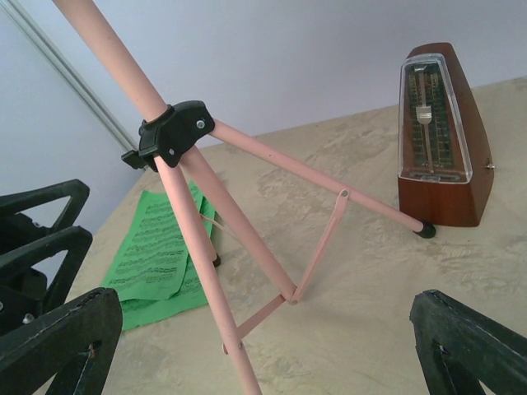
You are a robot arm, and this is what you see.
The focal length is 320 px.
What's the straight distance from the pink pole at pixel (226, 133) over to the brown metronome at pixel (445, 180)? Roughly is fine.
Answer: ~26 cm.
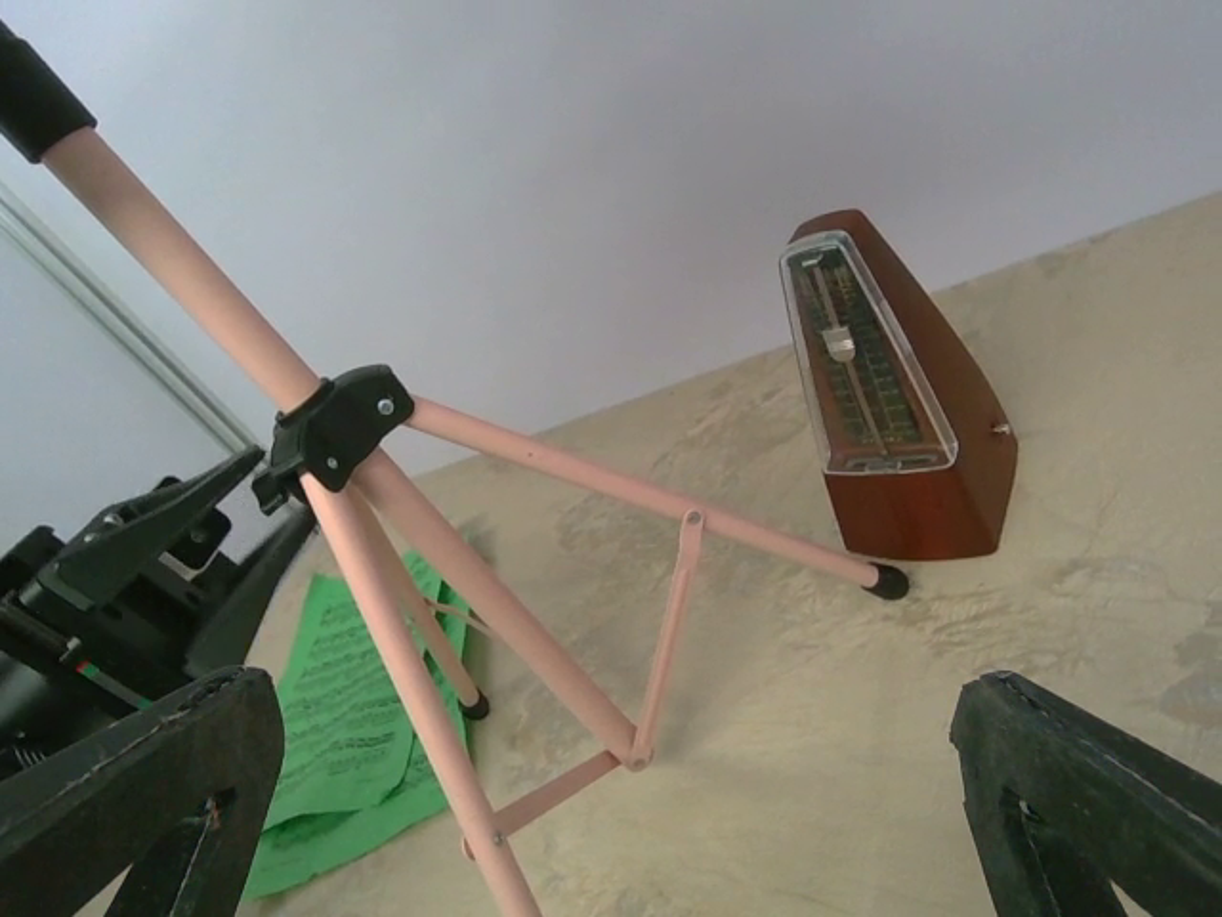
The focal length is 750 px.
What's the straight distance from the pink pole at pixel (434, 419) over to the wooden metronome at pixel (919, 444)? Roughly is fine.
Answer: ~26 cm.
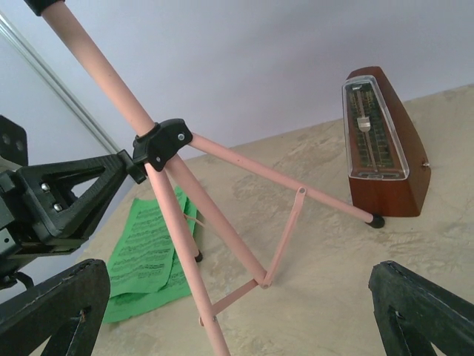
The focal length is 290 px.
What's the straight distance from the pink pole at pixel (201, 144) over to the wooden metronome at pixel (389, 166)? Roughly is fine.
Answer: ~26 cm.
